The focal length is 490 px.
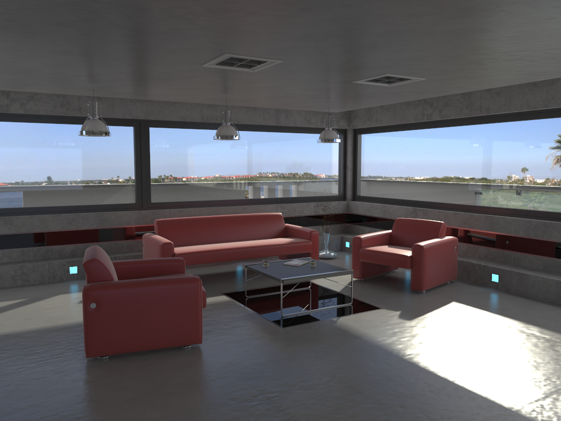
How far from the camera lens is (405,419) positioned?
329cm

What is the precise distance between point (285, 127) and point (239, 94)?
3012 mm

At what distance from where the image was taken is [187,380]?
3875 mm

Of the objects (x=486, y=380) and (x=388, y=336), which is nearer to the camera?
(x=486, y=380)

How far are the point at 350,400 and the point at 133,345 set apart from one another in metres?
1.99

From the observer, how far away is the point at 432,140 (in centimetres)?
836

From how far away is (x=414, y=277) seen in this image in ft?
21.3

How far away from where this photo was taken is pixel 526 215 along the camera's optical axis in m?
6.87

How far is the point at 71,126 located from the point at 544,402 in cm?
706

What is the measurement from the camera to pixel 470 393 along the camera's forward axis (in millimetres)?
3659

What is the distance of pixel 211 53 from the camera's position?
406 centimetres

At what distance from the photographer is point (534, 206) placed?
681 centimetres

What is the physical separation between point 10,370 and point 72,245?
3688mm

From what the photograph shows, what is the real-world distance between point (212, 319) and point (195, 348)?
86 centimetres

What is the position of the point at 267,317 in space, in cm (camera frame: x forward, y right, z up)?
(549, -15, -121)

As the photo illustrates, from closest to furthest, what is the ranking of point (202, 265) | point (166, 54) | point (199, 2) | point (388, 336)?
point (199, 2)
point (166, 54)
point (388, 336)
point (202, 265)

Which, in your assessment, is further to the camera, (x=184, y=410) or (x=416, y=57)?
(x=416, y=57)

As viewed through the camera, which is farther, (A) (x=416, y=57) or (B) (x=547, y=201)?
(B) (x=547, y=201)

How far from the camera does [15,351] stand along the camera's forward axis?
4492 millimetres

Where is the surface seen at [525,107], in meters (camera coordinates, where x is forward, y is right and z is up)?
(6.67, 3.36, 1.42)

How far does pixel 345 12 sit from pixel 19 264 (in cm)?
606

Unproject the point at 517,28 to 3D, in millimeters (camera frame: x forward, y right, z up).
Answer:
(3314, 1616, 1243)

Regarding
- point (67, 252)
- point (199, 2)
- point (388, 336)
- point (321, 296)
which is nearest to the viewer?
point (199, 2)
